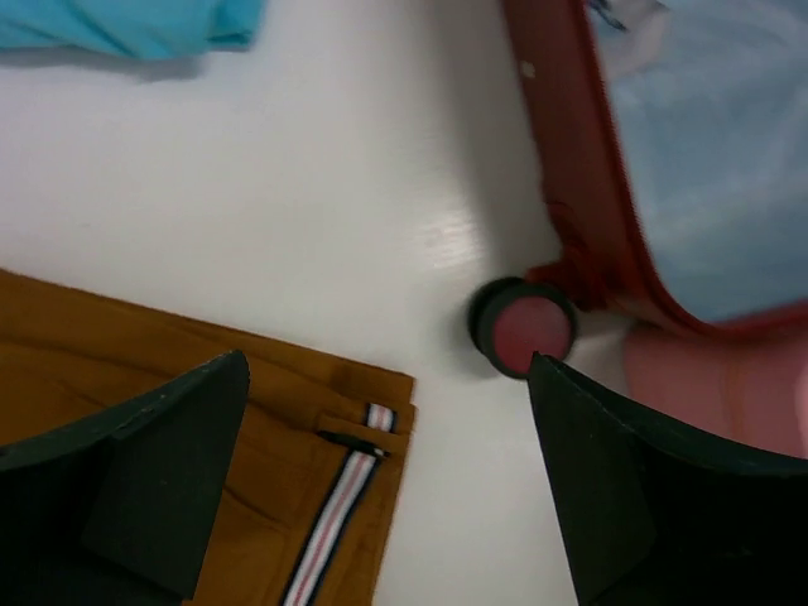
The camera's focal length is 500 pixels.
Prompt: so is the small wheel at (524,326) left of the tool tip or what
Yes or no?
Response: No.

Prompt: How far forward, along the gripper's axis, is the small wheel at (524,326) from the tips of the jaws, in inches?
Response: Still 3.2 in.

